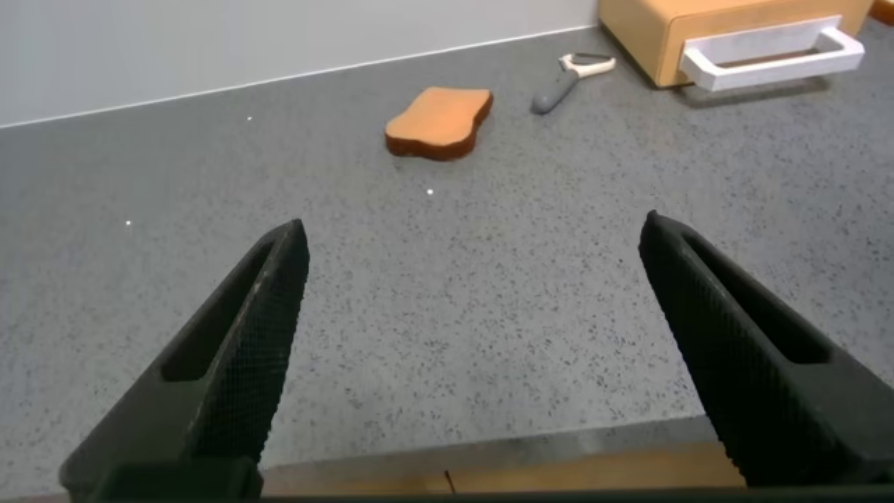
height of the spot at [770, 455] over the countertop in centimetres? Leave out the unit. 18.1
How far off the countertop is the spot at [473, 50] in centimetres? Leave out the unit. 0.0
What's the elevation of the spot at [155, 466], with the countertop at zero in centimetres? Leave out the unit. 20.8
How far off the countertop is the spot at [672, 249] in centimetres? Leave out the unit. 18.2
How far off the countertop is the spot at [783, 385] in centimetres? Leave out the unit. 19.2
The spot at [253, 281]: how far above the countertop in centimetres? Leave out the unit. 19.9
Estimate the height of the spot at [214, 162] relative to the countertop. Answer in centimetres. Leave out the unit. 0.0
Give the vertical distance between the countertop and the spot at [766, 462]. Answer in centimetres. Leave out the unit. 17.9
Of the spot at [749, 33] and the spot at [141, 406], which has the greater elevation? spot at [141, 406]
